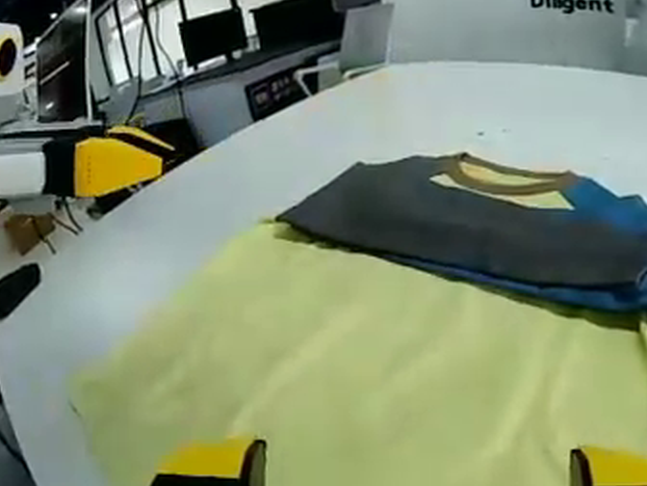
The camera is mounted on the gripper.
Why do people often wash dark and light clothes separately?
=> They do it so dye from the dark clothes doesn't stain the light ones.
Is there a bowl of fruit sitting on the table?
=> No, there's no bowl of fruit on the table.
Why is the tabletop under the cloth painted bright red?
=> The tabletop isn't red; it's white.
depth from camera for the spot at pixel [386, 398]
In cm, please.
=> 20.2 cm
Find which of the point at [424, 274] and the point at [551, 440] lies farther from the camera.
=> The point at [424, 274]
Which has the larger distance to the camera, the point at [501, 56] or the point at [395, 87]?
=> The point at [501, 56]
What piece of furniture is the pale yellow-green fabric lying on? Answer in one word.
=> Table
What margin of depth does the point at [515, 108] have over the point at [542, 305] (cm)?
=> 34.2 cm
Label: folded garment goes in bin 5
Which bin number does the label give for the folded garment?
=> Bin 5
